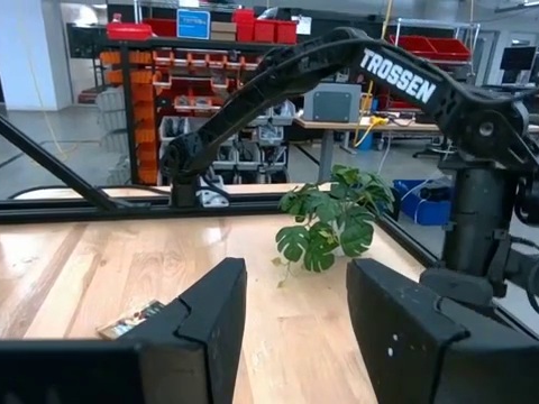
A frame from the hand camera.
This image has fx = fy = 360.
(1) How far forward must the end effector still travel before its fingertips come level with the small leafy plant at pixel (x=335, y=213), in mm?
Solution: 383
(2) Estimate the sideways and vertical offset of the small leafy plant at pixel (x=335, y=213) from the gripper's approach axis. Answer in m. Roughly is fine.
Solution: right by 0.09, down by 0.14
